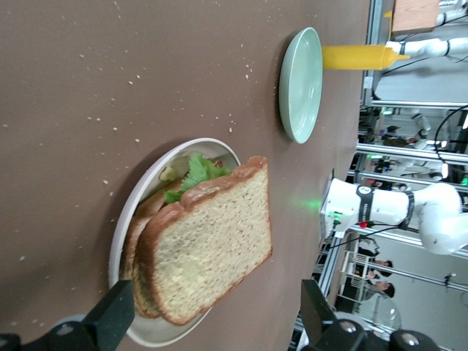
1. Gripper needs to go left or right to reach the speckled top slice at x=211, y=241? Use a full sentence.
The speckled top slice at x=211, y=241 lies to the gripper's left.
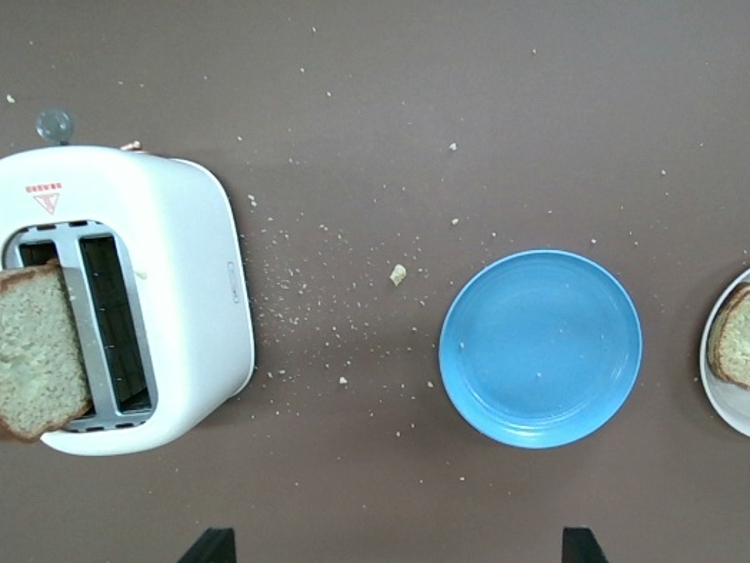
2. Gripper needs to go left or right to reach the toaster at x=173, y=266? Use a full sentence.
The toaster at x=173, y=266 lies to the gripper's left.
